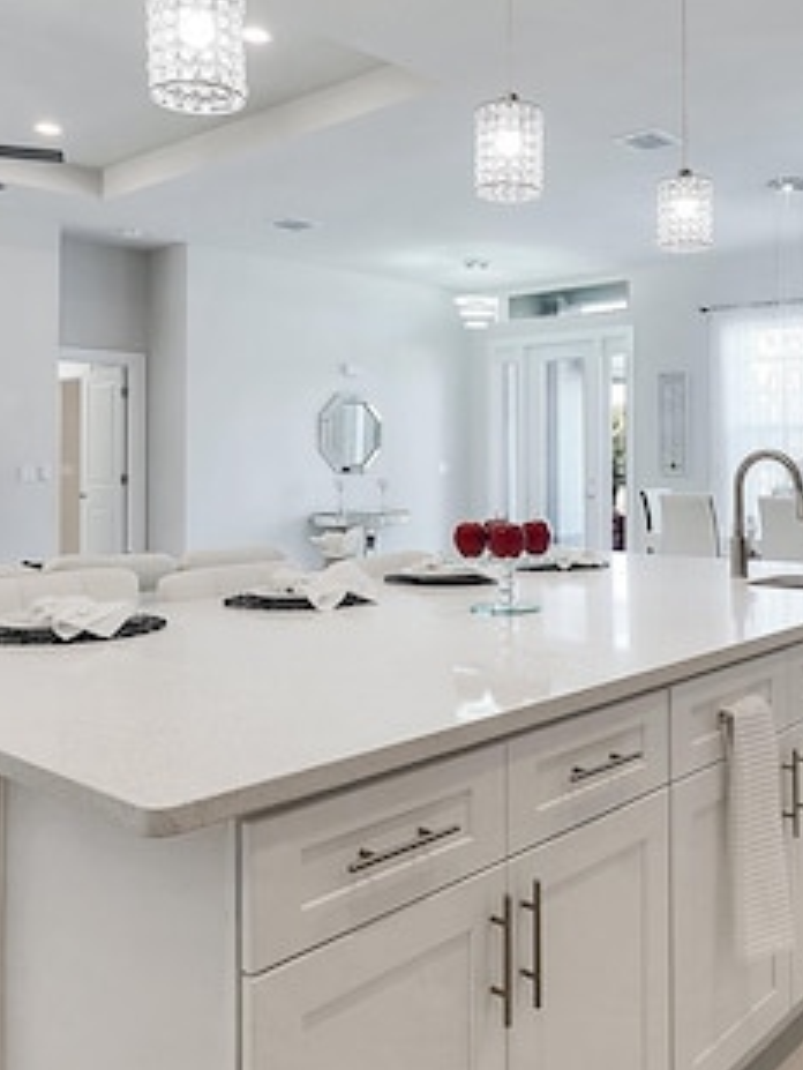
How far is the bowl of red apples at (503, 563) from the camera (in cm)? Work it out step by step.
Opposite edges: (501, 518), (501, 616)
Actual size ≈ 22.5 cm
Apparent size = 616 - 518 = 98 px
Focal length ≈ 1020 px
Depth = focal length * actual size / apparent size = 1020 * 22.5 / 98 = 234.2 cm
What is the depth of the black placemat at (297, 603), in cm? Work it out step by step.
Opposite edges: (223, 602), (371, 604)
Actual size ≈ 33.7 cm
Apparent size = sqrt((371 - 223)^2 + (604 - 602)^2) = 148 px
Depth = focal length * actual size / apparent size = 1020 * 33.7 / 148 = 232.3 cm
